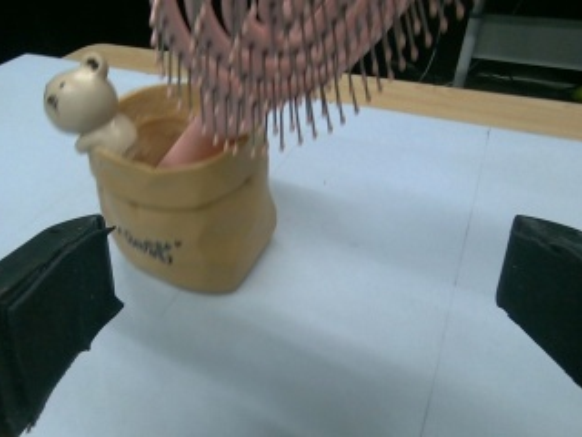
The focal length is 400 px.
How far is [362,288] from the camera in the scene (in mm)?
190

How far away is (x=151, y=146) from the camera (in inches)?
7.28

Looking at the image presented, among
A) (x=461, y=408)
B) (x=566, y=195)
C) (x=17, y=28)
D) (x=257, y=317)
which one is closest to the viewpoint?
(x=461, y=408)

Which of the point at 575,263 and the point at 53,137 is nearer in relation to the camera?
the point at 575,263

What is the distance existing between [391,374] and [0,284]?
14.1 cm

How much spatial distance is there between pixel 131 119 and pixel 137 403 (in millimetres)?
124

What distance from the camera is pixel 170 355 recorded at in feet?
0.55

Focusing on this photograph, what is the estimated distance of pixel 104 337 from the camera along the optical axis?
0.578 ft

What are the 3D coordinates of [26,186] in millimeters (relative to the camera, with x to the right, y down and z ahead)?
(-183, -22, 264)

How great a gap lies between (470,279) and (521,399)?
5.6cm

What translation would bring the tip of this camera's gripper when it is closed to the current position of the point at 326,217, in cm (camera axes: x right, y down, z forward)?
(1.6, -0.7, 11.4)

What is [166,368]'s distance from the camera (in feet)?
0.54

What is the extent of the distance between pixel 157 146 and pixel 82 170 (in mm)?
123

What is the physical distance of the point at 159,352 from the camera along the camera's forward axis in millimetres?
170

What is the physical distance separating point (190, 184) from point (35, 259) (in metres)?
0.08

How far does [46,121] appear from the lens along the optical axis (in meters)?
0.33

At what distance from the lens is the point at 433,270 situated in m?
0.20

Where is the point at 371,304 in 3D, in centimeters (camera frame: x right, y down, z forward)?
(3.7, 4.0, 18.3)

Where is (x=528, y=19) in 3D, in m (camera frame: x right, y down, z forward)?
(0.755, -0.636, 1.289)

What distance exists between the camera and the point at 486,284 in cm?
18.8

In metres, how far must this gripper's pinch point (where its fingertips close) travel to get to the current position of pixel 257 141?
0.06

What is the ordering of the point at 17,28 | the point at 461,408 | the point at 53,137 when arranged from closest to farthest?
the point at 461,408
the point at 53,137
the point at 17,28

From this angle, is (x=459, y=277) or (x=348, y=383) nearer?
(x=348, y=383)

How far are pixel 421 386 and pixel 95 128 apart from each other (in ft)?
0.52

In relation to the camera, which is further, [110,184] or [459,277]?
[459,277]

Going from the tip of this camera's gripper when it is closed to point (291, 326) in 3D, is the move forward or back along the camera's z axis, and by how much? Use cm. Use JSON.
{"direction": "forward", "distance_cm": 6.4}

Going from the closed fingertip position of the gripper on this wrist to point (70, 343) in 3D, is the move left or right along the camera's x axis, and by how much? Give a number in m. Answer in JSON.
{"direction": "left", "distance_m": 0.045}
